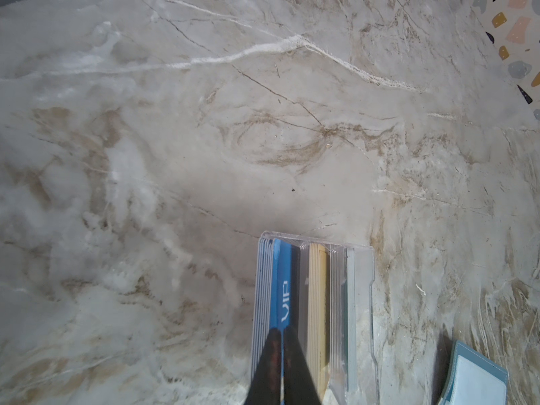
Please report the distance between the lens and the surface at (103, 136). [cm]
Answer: 16.8 centimeters
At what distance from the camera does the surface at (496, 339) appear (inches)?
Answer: 10.7 inches
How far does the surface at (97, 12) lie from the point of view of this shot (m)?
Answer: 0.184 meters
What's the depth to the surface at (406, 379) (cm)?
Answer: 21.4 centimeters
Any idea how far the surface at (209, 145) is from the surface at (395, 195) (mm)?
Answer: 208 millimeters
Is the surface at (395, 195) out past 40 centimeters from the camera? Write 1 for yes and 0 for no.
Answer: 0
